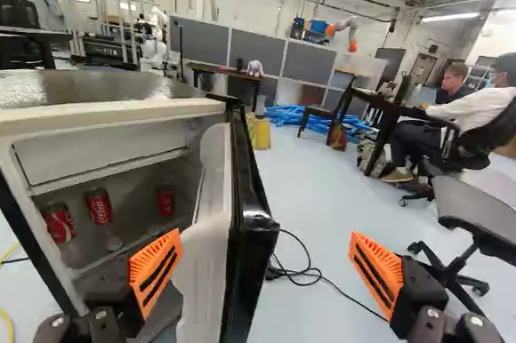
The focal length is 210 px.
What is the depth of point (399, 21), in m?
6.959
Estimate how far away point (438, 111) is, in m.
1.748
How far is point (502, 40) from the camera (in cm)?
475.6
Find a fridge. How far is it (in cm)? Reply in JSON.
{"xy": [137, 144], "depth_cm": 49.5}
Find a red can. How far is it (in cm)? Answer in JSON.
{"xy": [56, 213], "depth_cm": 52.7}
